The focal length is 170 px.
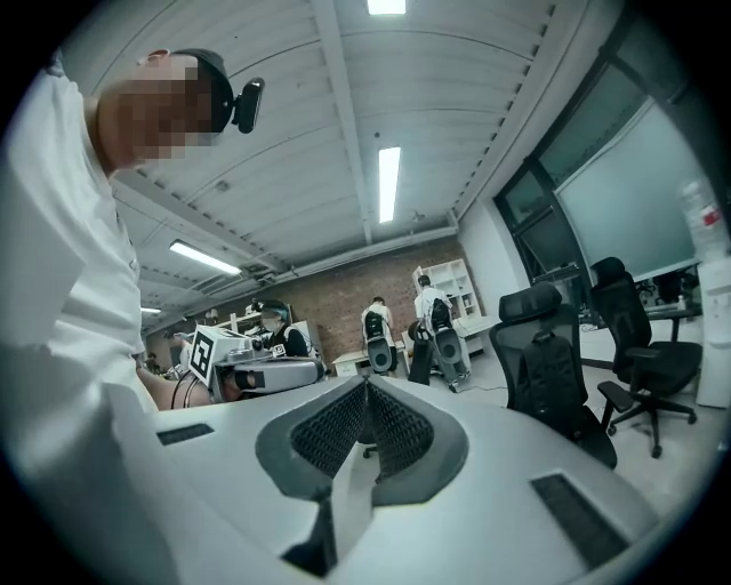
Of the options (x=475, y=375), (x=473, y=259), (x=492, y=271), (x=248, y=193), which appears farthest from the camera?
(x=473, y=259)

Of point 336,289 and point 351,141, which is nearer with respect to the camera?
point 351,141

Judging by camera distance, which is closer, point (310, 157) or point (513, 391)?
point (513, 391)

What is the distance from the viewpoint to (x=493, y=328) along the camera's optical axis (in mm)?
890

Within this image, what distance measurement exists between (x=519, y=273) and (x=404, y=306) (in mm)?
2055

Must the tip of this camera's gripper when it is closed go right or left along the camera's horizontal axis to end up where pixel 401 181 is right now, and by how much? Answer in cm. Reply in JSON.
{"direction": "right", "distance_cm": 48.7}

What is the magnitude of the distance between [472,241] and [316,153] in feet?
9.846

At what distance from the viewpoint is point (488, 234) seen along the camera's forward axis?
8.132ft

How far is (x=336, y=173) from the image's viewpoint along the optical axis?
174.7 cm

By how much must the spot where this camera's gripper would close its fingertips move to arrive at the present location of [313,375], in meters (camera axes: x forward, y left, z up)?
(0.072, 0.052, -0.040)

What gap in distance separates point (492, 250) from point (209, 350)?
334.4 centimetres

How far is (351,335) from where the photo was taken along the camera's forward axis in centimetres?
332.0

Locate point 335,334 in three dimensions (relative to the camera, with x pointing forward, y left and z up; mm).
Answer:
(3349, 614, -838)

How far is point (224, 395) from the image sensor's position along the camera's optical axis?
16.5cm

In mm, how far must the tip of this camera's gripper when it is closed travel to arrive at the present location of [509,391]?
1112

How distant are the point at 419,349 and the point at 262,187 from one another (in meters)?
2.261

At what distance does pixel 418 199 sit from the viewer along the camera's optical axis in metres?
2.589

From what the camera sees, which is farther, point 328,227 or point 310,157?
point 328,227

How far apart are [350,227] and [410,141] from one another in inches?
68.10

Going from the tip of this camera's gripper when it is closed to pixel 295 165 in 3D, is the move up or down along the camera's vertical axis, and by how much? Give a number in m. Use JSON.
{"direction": "up", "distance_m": 1.363}

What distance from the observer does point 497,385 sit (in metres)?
1.734

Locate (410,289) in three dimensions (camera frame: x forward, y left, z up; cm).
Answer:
(337.8, -88.2, 4.7)

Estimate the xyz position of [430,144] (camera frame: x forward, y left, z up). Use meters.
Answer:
(1.559, -0.728, 1.686)

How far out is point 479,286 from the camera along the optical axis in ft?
10.224

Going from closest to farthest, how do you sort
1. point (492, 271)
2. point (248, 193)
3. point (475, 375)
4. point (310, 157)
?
point (310, 157) < point (248, 193) < point (475, 375) < point (492, 271)

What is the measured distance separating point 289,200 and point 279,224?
0.518m

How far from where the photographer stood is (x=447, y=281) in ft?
10.102
